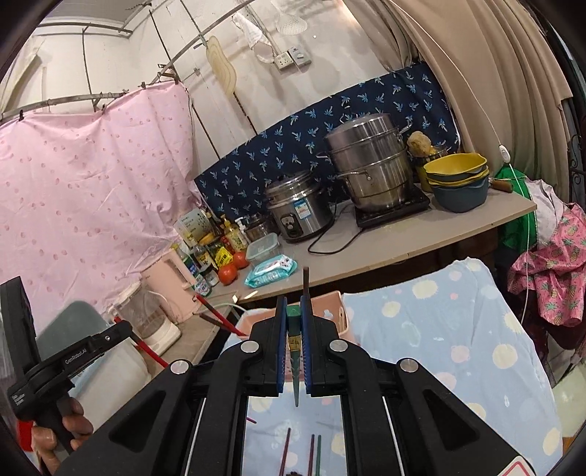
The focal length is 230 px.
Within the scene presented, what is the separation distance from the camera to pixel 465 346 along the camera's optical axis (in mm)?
277

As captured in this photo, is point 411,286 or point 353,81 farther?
point 353,81

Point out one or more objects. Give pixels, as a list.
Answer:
- green chopstick [294,352]

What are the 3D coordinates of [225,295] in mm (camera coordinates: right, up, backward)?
(-249, -178, -780)

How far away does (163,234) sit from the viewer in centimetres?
100.7

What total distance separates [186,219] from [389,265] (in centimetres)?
105.7

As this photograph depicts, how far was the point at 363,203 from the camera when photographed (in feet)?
2.552

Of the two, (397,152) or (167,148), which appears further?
(167,148)

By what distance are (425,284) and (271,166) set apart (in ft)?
3.074

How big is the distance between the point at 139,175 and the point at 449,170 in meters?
1.374

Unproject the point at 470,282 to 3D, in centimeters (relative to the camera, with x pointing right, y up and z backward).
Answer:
(38.6, -7.9, -38.5)

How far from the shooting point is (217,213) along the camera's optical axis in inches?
52.62

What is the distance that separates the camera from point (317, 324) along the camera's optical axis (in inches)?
3.58

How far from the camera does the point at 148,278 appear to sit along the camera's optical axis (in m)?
0.672

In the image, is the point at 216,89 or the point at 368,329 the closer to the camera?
the point at 368,329

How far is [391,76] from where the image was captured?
0.767 m

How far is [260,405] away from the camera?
359 millimetres

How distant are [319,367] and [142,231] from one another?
105.3 centimetres
